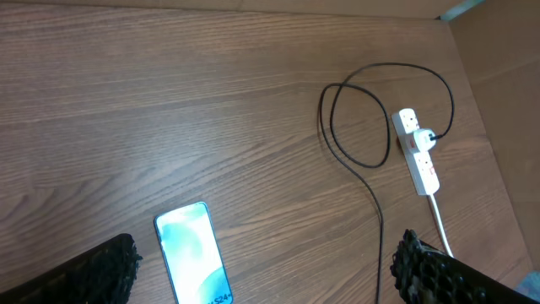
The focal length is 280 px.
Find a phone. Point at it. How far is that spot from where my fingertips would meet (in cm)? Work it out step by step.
Where the fingertips would meet: at (268, 249), depth: about 9.5 cm
Phone: at (194, 262), depth: about 39.3 cm
Ahead = object depth - fingertip depth = 39.3 - 9.5 = 29.8 cm
Right of the fingertips: about -10.9 cm
Down from the fingertips: about 12.4 cm
Total distance = sqrt(ahead^2 + right^2 + down^2) = sqrt(29.8^2 + (-10.9)^2 + 12.4^2) = 34.1 cm
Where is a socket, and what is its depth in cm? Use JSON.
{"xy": [403, 118], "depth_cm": 64.2}
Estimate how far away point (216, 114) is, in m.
0.461
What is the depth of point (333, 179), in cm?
54.5
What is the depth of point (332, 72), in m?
0.602
